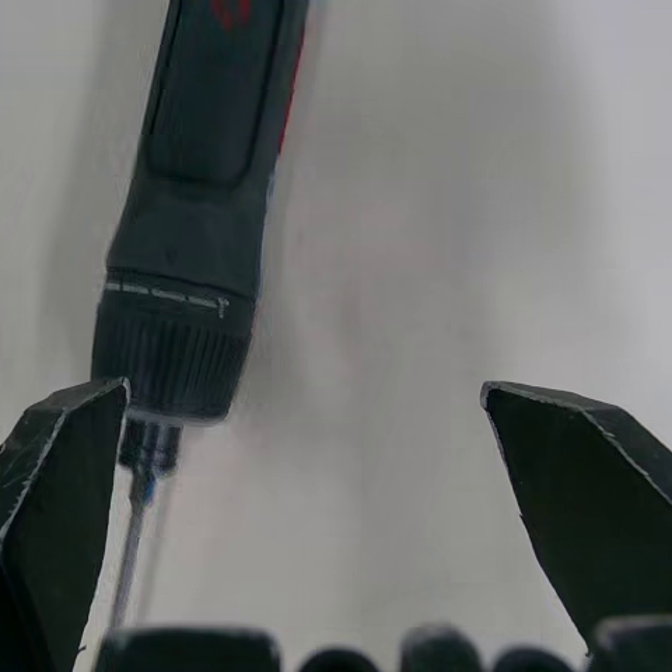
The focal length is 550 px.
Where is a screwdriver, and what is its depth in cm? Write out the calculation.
Position in the image: (177, 308)
Edge pixels: (103, 294), (252, 321)
Span in pixels = √((252 - 103)² + (321 - 294)²) = 151 px
Actual span ≈ 3.4 cm
Distance = focal length · actual span / span in pixels = 550 · 3.4 / 151 = 12.4 cm
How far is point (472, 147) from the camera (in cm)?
14.4
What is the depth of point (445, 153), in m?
0.14
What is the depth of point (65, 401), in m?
0.08
